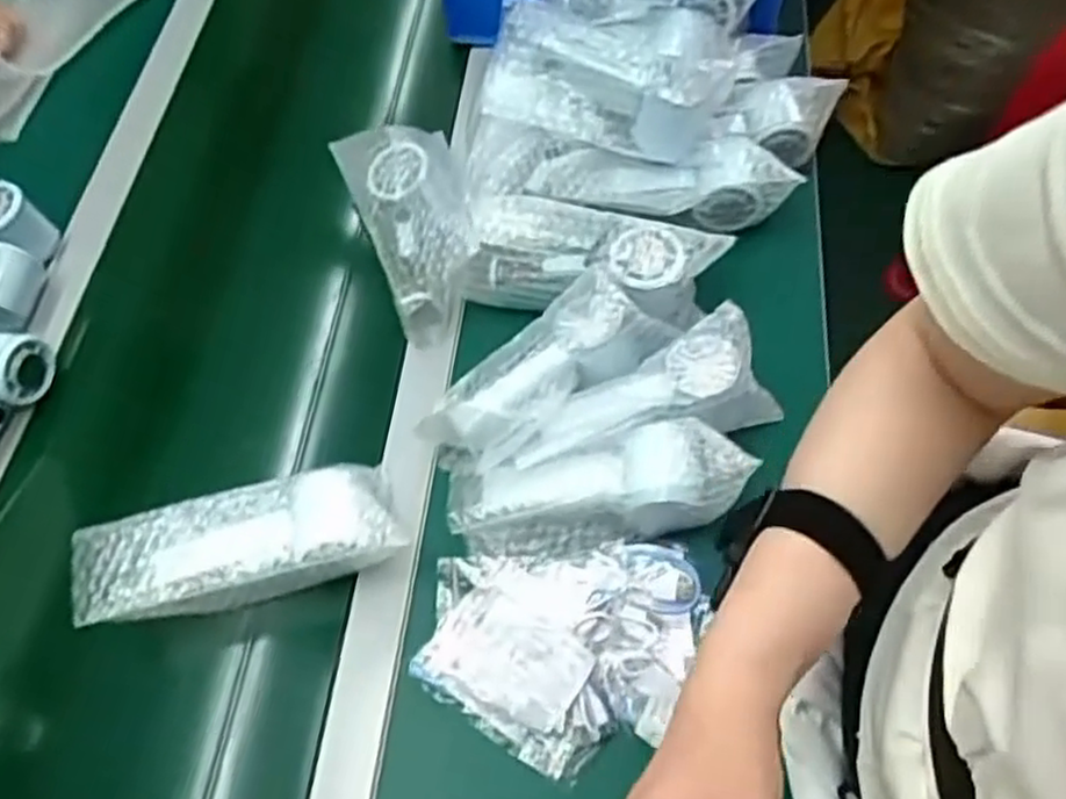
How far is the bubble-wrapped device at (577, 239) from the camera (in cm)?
66.9
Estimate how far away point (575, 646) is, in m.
0.536
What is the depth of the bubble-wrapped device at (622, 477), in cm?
58.5
